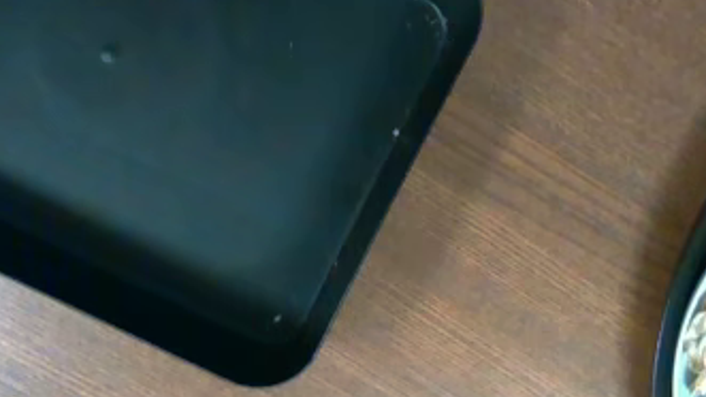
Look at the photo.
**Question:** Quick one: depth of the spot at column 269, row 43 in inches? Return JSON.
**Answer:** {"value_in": 12.1}

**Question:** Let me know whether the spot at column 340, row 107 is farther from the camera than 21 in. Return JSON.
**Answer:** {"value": false}

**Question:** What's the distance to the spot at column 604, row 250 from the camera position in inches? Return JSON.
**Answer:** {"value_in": 12.2}

